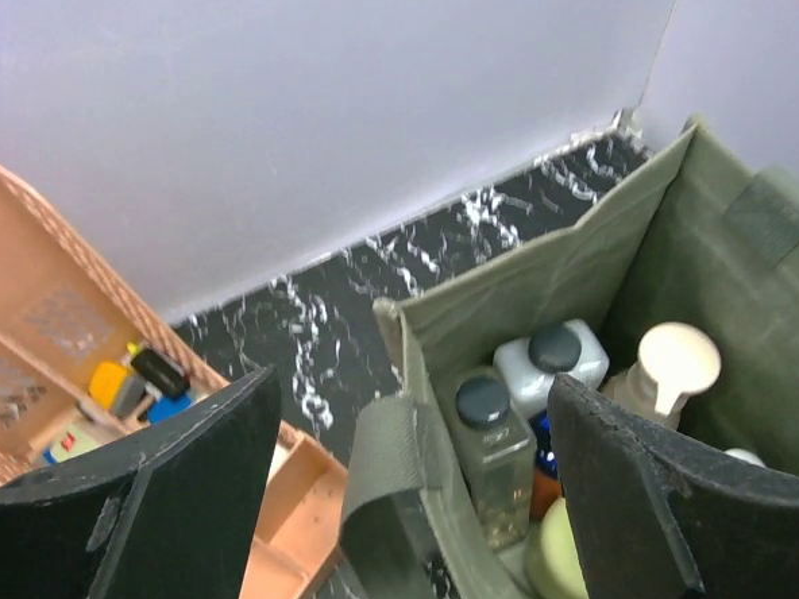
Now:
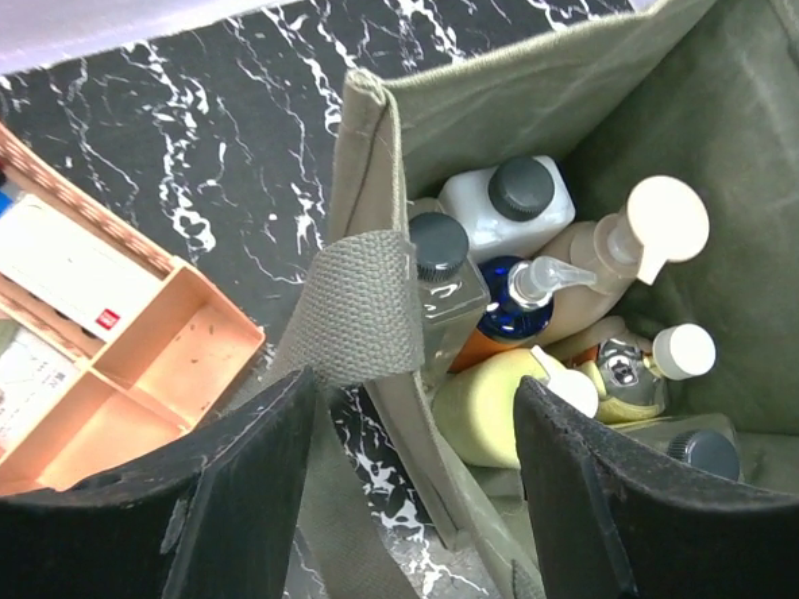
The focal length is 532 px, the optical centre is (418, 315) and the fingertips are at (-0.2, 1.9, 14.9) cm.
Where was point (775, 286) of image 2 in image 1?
[792, 406]
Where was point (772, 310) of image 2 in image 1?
out of view
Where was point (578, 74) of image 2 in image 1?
[554, 268]
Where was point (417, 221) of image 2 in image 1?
[469, 385]
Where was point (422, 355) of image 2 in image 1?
[434, 478]
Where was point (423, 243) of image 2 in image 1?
[473, 401]
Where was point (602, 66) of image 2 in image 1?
[574, 258]
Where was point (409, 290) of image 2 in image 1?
[417, 432]
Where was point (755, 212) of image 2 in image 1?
[751, 344]
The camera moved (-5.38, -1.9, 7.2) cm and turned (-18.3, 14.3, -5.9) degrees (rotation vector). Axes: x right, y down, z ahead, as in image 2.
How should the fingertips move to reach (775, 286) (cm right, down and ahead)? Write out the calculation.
Same point in image 1: (792, 406)
Lens distortion: small
With the camera's turn undone = (792, 406) rotated by (18.3, -14.3, 5.9) degrees = (616, 260)
Parallax in x = 616 - 775 = -159 px
Pixels from centre = 616 - 418 = 198 px
Depth = (focal length * move right - pixels from centre * move ahead) / parallax = (532 * (-5.38) - 198 * 7.2) / (-159) = (-2862.16 - 1425.6) / (-159) = -4287.76 / (-159) = 27.0 cm
Right of the camera ~ 18.4 cm
Down from the camera ~ -1.5 cm
Offset = (right, down, depth) - fingertips = (18.4, -1.5, 27.0) - (-0.2, 1.9, 14.9) = (18.6, -3.4, 12.1) cm
Between the fingers? no
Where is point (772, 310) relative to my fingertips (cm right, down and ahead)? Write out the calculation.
Same point in image 1: out of view, so can't triangulate
Depth by eye ~ 27.3 cm
Right of the camera ~ 18.5 cm
Down from the camera ~ -0.2 cm
Offset = (right, down, depth) - fingertips = (18.5, -0.2, 27.3) - (-0.2, 1.9, 14.9) = (18.7, -2.1, 12.4) cm
Between the fingers? no
